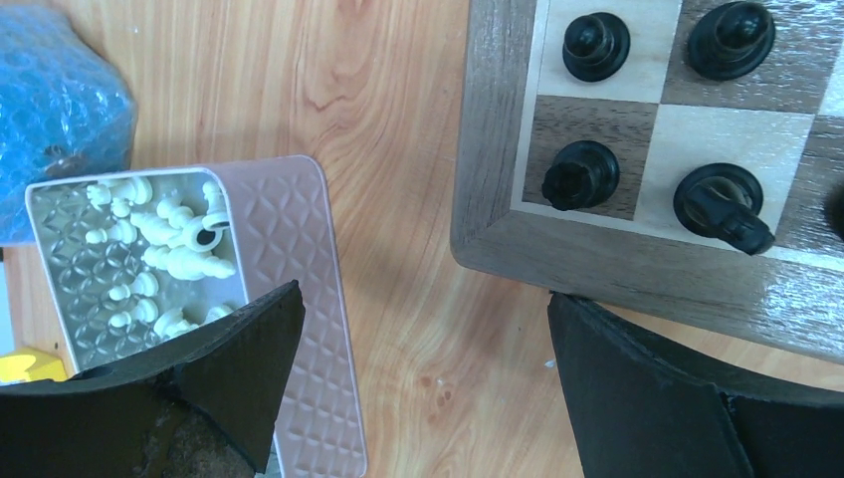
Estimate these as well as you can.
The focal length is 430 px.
How big is the sideways gap from the hand to the board at (x=613, y=253), and which way in m? Roughly is fine. Answer in JSON. Use signs: + is right.
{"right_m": 0.05}

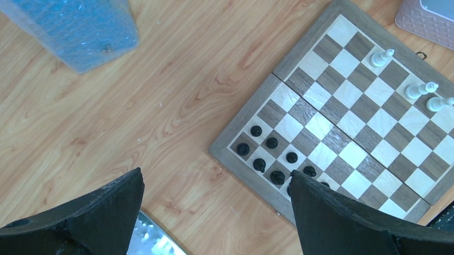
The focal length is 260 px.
How big is the sideways gap from the hand to the brown-and-cream wooden chessboard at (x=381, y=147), and which way in m? Roughly is fine. Answer in JSON. Positive means right.
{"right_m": 0.23}

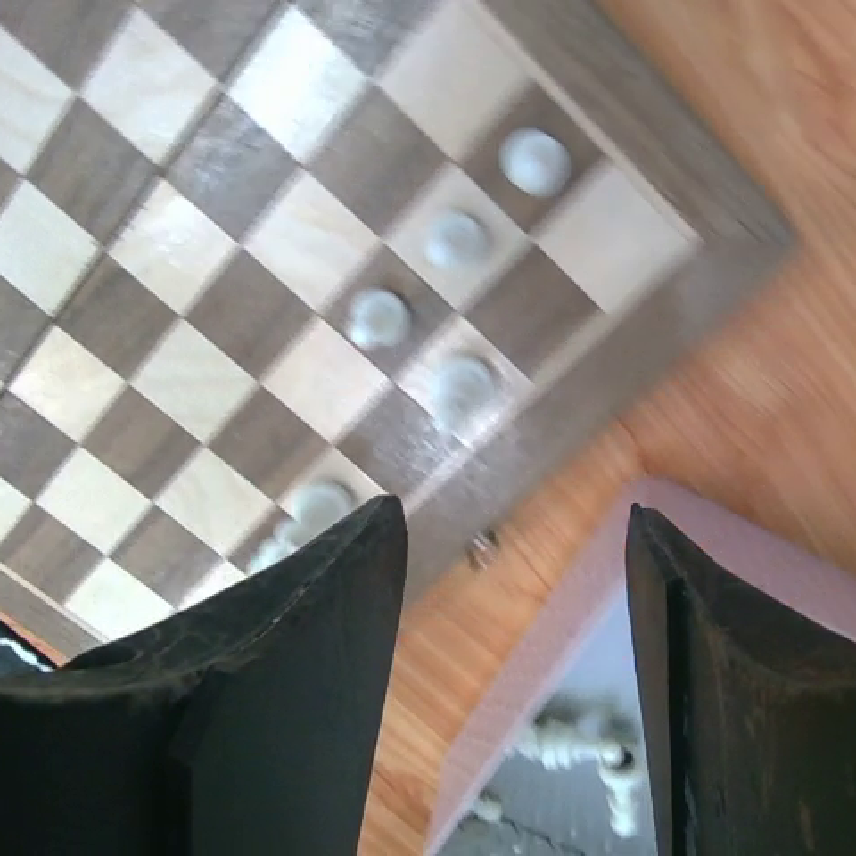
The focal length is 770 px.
How big is the sideways gap from the hand to the brown-and-cream wooden chessboard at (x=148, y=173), and which way in m? Roughly is fine. Answer in JSON. Positive means right.
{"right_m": -0.11}

